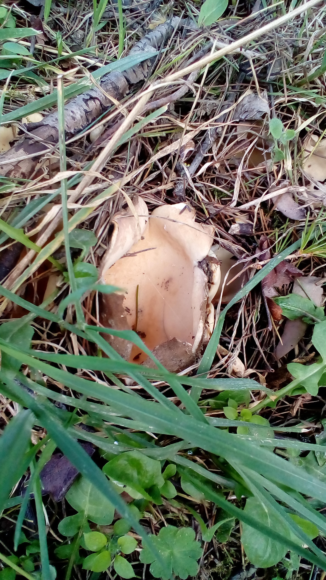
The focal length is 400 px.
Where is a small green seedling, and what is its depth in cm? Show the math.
Location: (281, 141)
Edges: (276, 118), (289, 169)
Size in the image = sqrt((289 - 276)^2 + (169 - 118)^2) = 53 px
Physical size: about 2.6 cm
Depth = focal length * physical size / size in the image = 400 * 2.6 / 53 = 19.6 cm
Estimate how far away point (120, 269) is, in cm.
17.6
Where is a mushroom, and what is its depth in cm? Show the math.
Location: (159, 282)
Edges: (158, 207), (166, 367)
Size in the image = sqrt((166 - 158)^2 + (367 - 207)^2) = 160 px
Physical size: about 7.2 cm
Depth = focal length * physical size / size in the image = 400 * 7.2 / 160 = 18.0 cm
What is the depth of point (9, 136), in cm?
17.6
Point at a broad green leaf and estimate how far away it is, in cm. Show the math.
Location: (259, 540)
Edges: (255, 497), (267, 567)
Size in the image = sqrt((267 - 255)^2 + (567 - 497)^2) = 71 px
Physical size: about 2.8 cm
Depth = focal length * physical size / size in the image = 400 * 2.8 / 71 = 15.8 cm
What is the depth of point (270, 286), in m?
0.197
